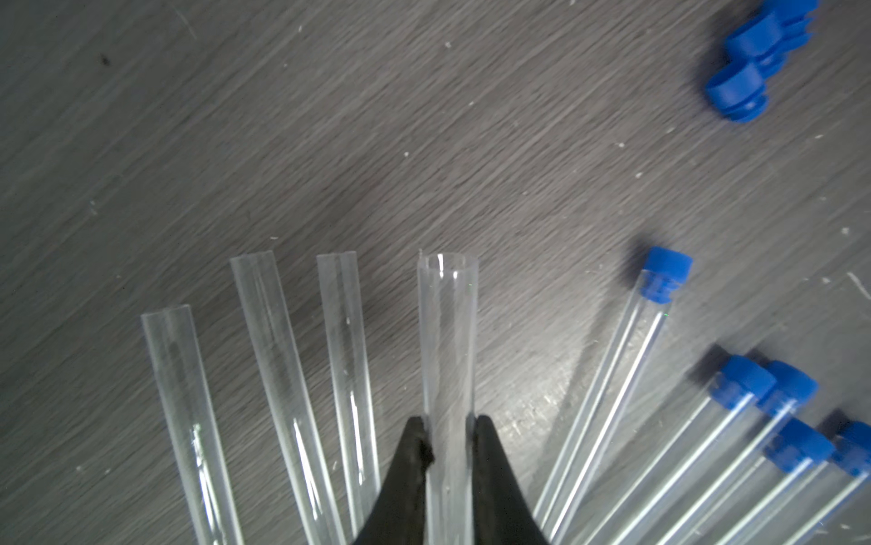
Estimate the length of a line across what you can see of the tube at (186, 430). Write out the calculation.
Actual span ≈ 2.1 cm
Opposite edges: (170, 434), (216, 423)
Apparent span = √((216 − 170)² + (434 − 423)²) = 47 px
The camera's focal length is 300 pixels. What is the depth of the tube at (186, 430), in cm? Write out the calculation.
Depth = focal length × actual span ÷ apparent span = 300 × 2.1 ÷ 47 = 13.4 cm
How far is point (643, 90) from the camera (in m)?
0.128
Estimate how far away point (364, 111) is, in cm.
12.7
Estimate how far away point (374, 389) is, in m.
0.138
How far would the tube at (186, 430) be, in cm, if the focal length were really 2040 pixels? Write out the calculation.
Depth = focal length × actual span ÷ apparent span = 2040 × 2.1 ÷ 47 = 91.1 cm
